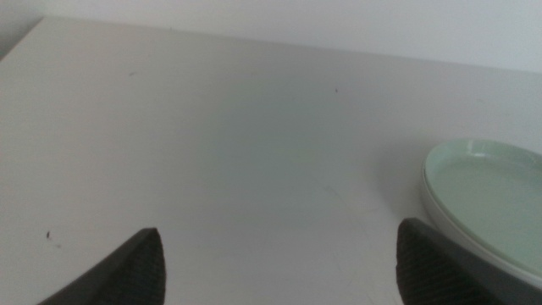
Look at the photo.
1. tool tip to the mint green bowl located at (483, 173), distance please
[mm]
Roughly 367 millimetres
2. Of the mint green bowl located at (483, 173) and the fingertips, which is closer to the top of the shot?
The mint green bowl located at (483, 173)
